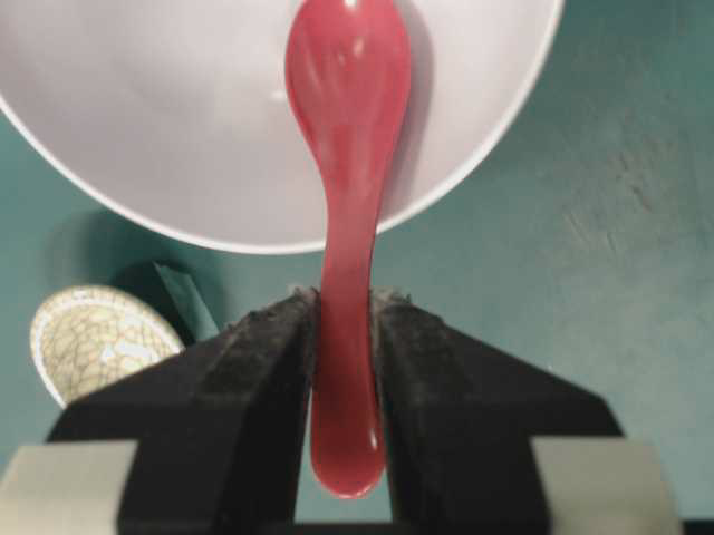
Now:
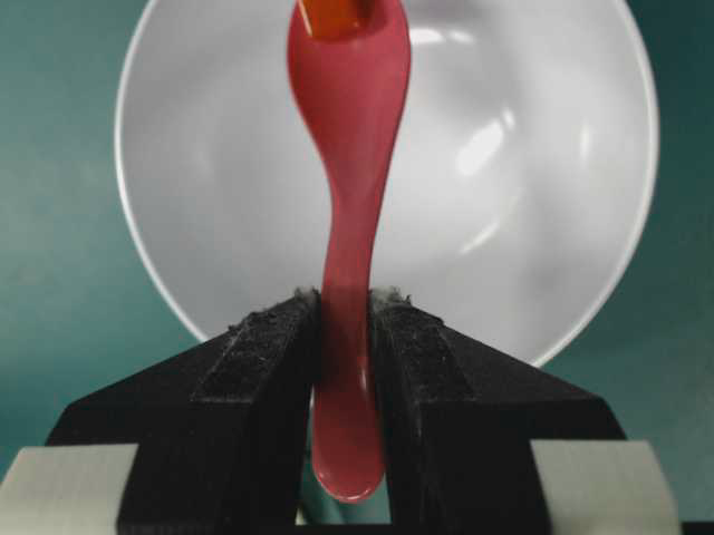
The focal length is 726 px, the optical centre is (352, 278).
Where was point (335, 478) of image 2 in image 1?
moved
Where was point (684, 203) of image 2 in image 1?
[592, 16]
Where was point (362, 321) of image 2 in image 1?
moved
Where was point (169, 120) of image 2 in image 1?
out of view
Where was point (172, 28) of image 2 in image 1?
out of view
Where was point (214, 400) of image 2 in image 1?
on the gripper
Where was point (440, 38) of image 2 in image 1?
out of view
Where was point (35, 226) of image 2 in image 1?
out of view
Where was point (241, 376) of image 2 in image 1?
on the gripper
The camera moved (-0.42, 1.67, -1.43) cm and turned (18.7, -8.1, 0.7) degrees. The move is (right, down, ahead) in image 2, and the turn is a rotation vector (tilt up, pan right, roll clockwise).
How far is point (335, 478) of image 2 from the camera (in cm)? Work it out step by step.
Match in image 1: it moved, so can't triangulate
Depth ≈ 13.9 cm
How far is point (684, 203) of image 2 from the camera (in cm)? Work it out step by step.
Match in image 1: (592, 16)
Lens distortion: small
Without the rotation = (592, 16) rotated by (-18.7, 8.1, -0.7) degrees = (692, 253)
Shift in y = 253 - 203 = 50 px
Pixels from centre = 253 - 278 = -25 px
Depth = (focal length × move down - pixels from centre × move ahead) / shift = (726 × 1.67 - (-25) × (-1.43)) / 50 = (1212.42 - 35.75) / 50 = 1176.67 / 50 = 23.5 cm
